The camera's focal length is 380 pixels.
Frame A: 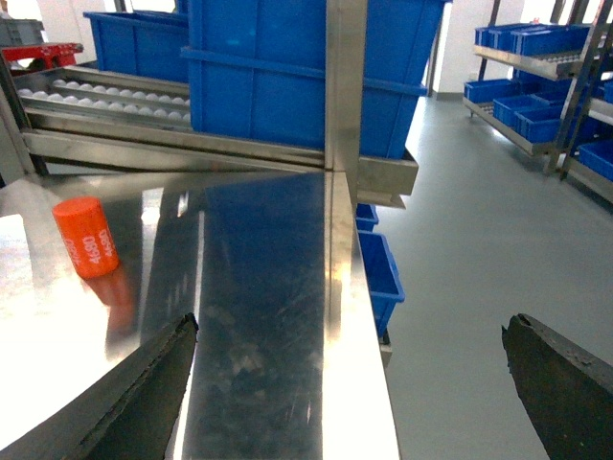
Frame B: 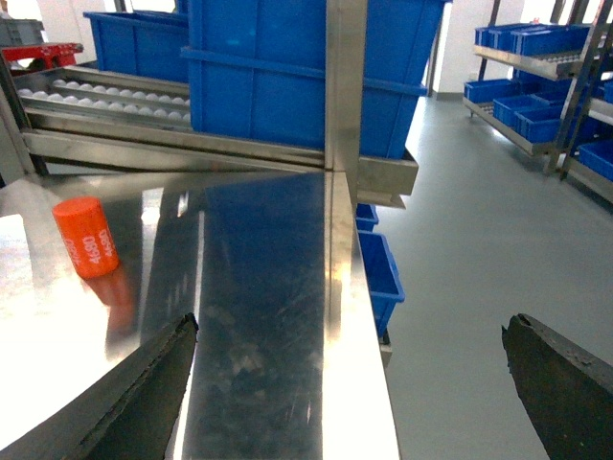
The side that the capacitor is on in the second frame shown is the left.
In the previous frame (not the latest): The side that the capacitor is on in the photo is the left.
